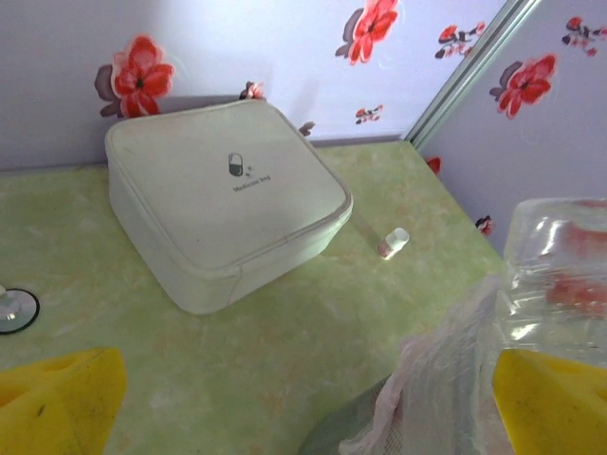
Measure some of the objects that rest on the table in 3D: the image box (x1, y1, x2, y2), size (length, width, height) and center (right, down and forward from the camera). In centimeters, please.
small glass vial: [377, 228, 410, 260]; [2.8, 2.2, 5.1]; [13.4, 2.7, 57.2] cm

